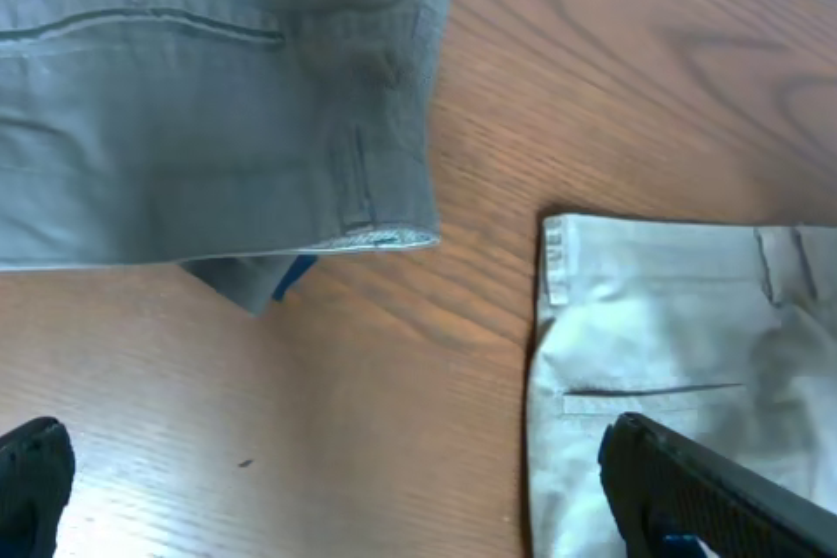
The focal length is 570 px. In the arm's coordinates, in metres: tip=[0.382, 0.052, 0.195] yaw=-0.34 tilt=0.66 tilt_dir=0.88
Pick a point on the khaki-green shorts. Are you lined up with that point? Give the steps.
Khaki-green shorts: pixel (715, 328)
Spot straight below the gripper: (231, 371)
Offset right in the image ≈ 0.313 m
Offset up in the image ≈ 0.027 m
Image right, in the arm's axes = (cos(yaw), sin(yaw)) = (cos(-0.34), sin(-0.34)) = (0.943, -0.333)
Image up, in the arm's axes = (-sin(yaw), cos(yaw)) = (0.333, 0.943)
Move = offset right × image right + offset up × image up = 0.313 × (0.943, -0.333) + 0.027 × (0.333, 0.943) = (0.304, -0.079) m
Goal = tip + move = (0.382, 0.052) + (0.304, -0.079) = (0.686, -0.027) m
Distance to move = √(0.304² + (-0.079)²) = 0.314 m
Lined up (within 0.02 m)? 0.314 ≥ 0.02, so no
